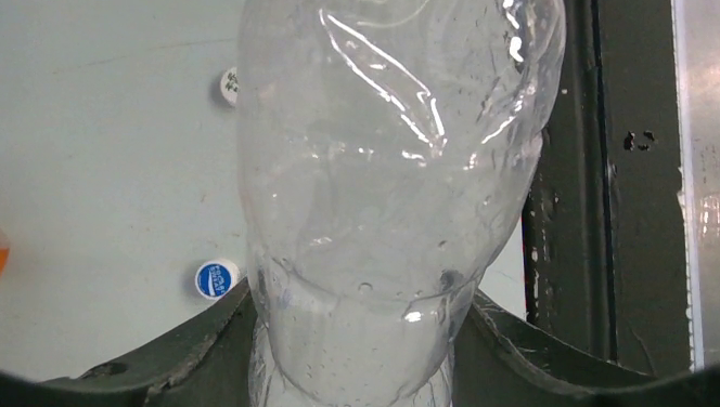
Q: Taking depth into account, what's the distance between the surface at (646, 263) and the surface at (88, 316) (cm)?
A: That's roughly 42.6 cm.
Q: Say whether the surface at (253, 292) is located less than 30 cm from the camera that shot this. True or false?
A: True
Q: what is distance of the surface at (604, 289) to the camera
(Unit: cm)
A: 34.9 cm, roughly.
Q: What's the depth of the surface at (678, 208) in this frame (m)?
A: The depth is 0.351 m.
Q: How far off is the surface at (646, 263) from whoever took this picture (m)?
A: The surface at (646, 263) sits about 0.349 m away.
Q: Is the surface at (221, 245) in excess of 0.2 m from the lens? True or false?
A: True
